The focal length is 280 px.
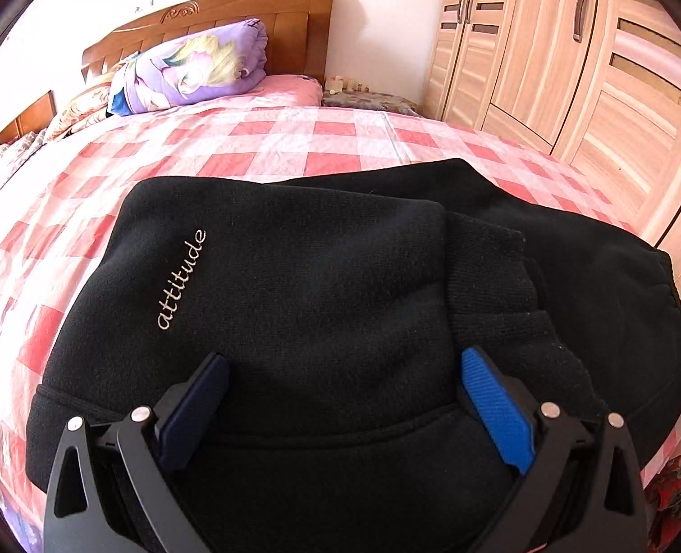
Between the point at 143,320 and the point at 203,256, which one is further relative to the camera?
the point at 203,256

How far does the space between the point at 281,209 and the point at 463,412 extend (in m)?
0.136

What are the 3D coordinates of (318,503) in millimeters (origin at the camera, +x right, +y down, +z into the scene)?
(-8, 79, 73)

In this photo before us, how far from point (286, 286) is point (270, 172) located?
166mm

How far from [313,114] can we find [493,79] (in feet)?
2.863

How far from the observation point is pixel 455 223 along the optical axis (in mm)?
150

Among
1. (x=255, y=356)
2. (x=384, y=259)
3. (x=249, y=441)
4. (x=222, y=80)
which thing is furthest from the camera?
(x=222, y=80)

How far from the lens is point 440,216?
0.487ft

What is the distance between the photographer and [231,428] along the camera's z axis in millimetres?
93

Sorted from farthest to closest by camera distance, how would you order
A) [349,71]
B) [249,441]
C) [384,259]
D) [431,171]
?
1. [349,71]
2. [431,171]
3. [384,259]
4. [249,441]

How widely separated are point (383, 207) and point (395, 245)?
0.030 metres

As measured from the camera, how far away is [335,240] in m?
0.143

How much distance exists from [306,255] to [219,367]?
0.069 metres

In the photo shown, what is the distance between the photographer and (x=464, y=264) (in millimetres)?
140

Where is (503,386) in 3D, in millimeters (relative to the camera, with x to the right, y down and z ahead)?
(55, 37, 77)

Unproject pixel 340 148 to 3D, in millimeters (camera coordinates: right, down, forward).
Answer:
(0, -149, 299)

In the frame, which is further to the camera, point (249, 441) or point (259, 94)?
point (259, 94)

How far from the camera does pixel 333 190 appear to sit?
0.156 metres

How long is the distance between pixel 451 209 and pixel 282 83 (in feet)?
3.988

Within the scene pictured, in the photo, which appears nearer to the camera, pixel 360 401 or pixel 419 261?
pixel 360 401

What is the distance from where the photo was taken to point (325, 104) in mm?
1194

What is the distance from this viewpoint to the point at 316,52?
3.860ft

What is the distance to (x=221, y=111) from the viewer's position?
15.49 inches
